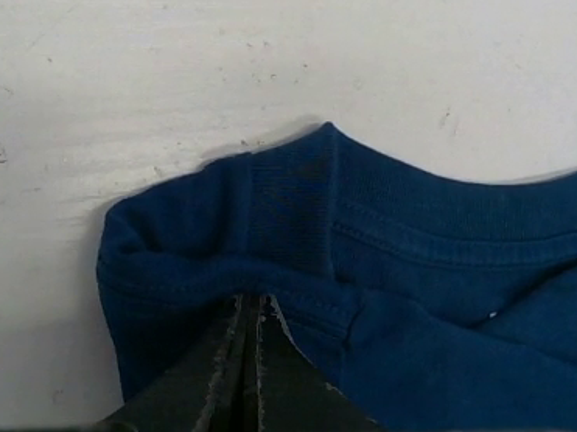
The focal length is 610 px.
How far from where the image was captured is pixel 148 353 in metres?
0.139

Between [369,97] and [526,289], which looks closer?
[369,97]

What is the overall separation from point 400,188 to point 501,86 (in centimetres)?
5.2

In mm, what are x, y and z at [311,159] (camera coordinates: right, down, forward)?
(6, -15, 156)

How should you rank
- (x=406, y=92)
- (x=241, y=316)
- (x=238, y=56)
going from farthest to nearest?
(x=406, y=92) → (x=238, y=56) → (x=241, y=316)

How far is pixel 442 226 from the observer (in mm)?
178

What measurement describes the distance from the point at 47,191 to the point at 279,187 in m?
0.055

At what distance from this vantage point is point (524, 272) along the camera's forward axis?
0.624 feet

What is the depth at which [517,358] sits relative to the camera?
0.613 ft

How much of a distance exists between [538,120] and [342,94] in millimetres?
74

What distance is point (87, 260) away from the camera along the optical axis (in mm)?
139

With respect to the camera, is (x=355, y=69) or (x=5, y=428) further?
(x=355, y=69)

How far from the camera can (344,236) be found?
0.163 m

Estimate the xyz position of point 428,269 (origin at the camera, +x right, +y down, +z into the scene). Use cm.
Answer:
(4.0, 1.5, 17.5)

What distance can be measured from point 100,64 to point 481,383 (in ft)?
0.454

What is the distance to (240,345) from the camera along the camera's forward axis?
10.8 cm

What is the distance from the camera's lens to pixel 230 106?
0.152 metres

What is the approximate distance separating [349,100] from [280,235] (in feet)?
0.142

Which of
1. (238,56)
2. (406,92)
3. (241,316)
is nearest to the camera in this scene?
(241,316)

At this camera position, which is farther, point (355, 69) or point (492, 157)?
point (492, 157)

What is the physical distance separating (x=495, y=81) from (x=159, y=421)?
15.4 cm

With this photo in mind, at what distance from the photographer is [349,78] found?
166 millimetres

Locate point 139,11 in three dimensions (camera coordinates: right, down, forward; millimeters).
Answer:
(-35, -48, 142)
